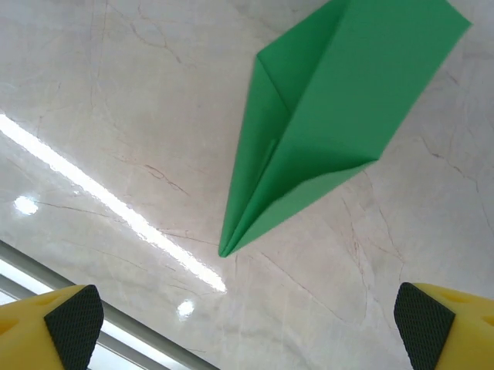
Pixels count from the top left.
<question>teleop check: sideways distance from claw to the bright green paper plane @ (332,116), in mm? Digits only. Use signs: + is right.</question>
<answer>52</answer>
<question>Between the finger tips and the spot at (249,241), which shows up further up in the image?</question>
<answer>the spot at (249,241)</answer>
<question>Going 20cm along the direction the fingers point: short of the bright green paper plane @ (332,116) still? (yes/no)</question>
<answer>no</answer>
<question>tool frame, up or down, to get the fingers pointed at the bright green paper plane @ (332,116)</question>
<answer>up</answer>
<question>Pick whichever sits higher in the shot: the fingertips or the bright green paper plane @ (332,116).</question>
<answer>the bright green paper plane @ (332,116)</answer>
